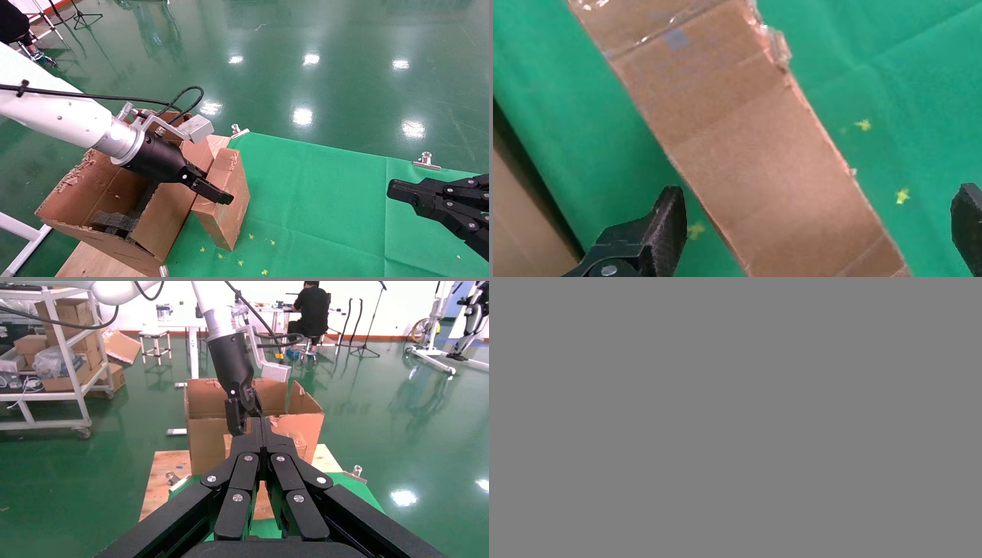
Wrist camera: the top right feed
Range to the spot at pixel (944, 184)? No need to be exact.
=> 39 cm
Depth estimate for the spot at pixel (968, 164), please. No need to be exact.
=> 39 cm
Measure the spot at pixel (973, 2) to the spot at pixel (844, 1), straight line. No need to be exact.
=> 13 cm
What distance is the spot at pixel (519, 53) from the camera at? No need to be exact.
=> 35 cm
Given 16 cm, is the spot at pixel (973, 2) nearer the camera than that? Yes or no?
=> no
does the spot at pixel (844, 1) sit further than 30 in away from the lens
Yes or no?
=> no
